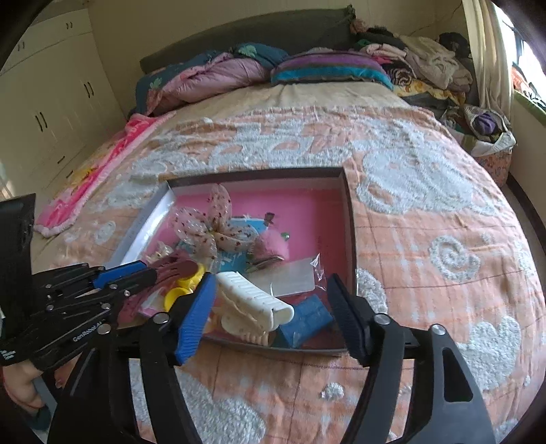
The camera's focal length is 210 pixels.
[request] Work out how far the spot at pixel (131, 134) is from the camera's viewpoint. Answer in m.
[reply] 0.763m
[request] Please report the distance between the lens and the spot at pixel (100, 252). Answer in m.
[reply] 0.301m
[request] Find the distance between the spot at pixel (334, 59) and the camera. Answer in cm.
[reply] 77.2cm
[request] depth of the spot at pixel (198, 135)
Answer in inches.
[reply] 21.9in
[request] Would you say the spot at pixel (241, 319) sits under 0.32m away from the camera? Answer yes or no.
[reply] yes
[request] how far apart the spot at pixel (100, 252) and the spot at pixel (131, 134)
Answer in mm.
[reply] 745mm
